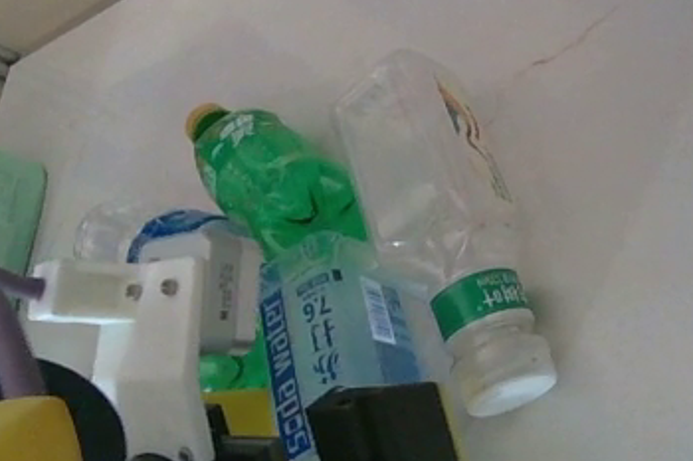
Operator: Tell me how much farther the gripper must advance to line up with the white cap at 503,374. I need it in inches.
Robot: 6.3 inches.
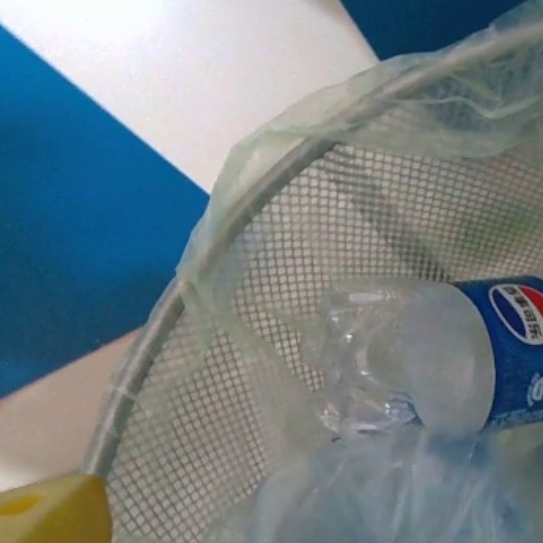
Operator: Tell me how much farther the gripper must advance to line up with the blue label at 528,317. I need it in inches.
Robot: 4.6 inches.
